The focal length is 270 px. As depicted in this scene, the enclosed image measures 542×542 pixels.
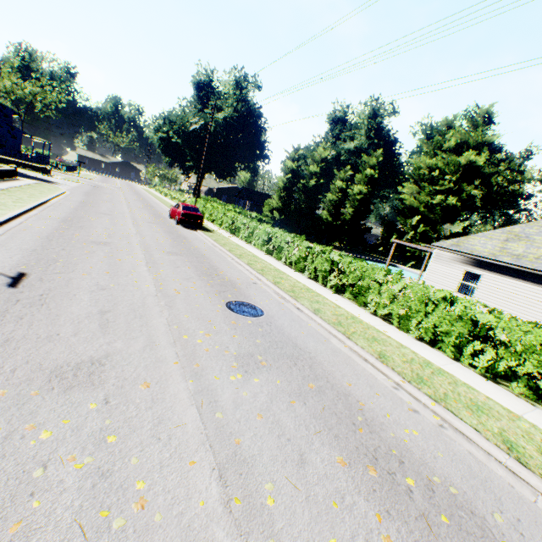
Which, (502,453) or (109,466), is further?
(502,453)

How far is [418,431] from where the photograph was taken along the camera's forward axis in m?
4.53

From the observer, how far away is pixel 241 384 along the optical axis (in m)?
4.47

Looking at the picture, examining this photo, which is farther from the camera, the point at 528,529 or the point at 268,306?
the point at 268,306

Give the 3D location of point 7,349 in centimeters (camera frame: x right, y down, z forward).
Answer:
(-377, 112, 388)

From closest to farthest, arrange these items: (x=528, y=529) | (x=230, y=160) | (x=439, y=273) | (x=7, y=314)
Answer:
1. (x=528, y=529)
2. (x=7, y=314)
3. (x=439, y=273)
4. (x=230, y=160)

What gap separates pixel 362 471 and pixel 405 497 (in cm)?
51

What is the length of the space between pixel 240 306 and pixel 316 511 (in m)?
5.37

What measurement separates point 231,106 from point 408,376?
153 ft

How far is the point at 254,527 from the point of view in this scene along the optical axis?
8.31ft

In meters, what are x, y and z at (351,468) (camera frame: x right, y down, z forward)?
(1.02, 2.51, 3.44)

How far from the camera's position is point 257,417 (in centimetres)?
386

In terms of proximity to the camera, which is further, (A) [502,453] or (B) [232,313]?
(B) [232,313]

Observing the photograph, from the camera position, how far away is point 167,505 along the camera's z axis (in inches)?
99.2

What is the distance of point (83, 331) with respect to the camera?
4738 millimetres

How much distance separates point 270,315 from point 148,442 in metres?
4.97

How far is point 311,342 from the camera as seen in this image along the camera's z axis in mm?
6770

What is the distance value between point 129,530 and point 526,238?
67.7 feet

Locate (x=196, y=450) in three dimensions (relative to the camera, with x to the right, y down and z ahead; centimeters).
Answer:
(-86, 207, 312)

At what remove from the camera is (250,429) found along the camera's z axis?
11.9 feet

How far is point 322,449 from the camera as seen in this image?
143 inches

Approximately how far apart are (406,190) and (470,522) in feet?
160

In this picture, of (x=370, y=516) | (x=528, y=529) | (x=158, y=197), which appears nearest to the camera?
(x=370, y=516)
